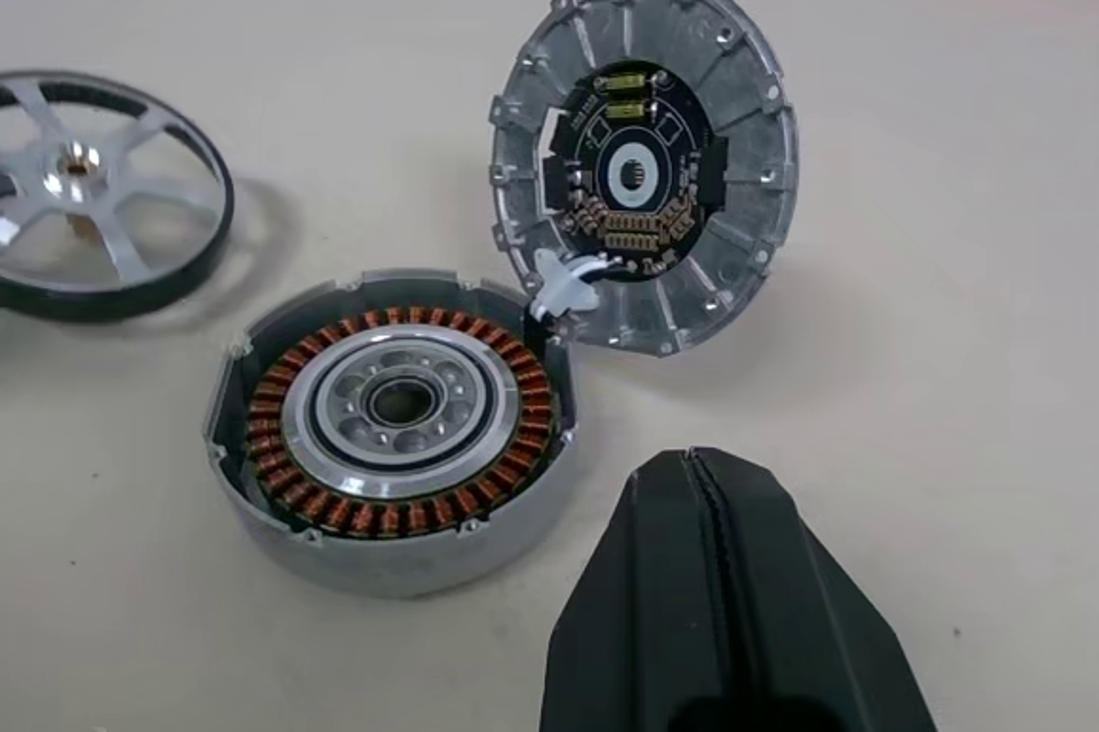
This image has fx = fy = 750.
[request] In the wrist camera image, which vertical direction is the copper-wound round motor housing from the lid? Choose down or up.
1. up 2. down
[reply] 2
[request] The copper-wound round motor housing is where the lid has to end up. Which way does it move, left or right?
1. left 2. right
[reply] 1
[request] Is the copper-wound round motor housing too wide for the jaws at an opening of 200 millimeters?
1. Yes 2. No
[reply] 2
